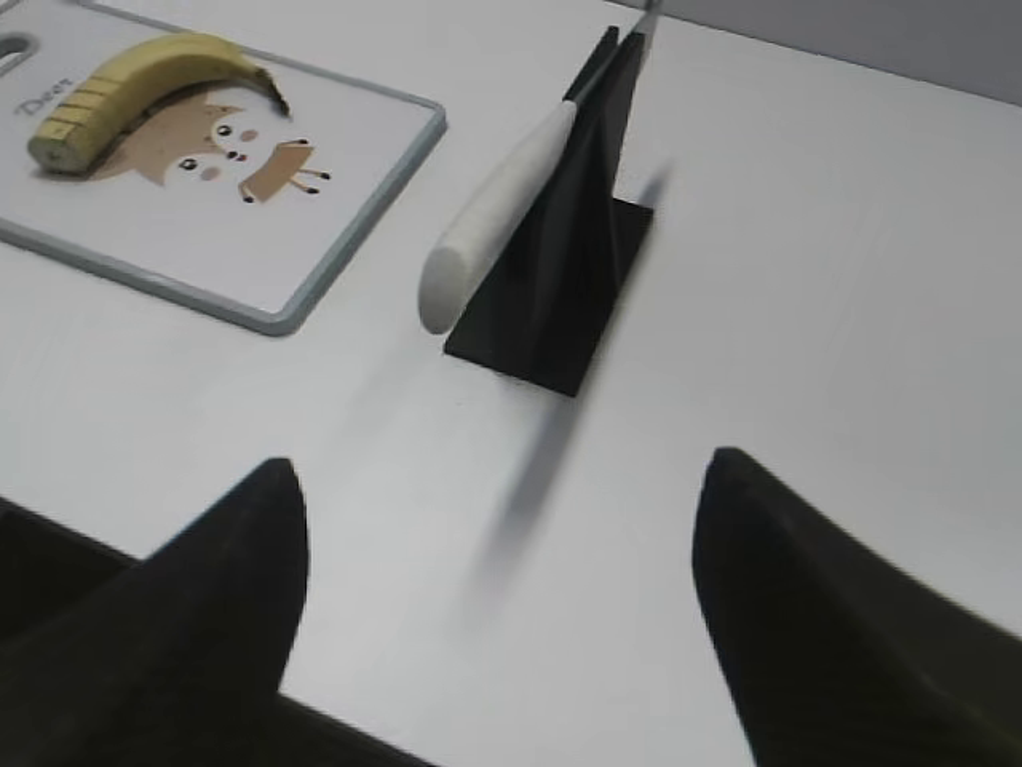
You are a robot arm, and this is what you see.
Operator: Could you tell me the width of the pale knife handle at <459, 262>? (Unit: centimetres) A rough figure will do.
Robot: about 2 cm
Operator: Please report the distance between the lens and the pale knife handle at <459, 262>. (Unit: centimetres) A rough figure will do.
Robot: about 28 cm
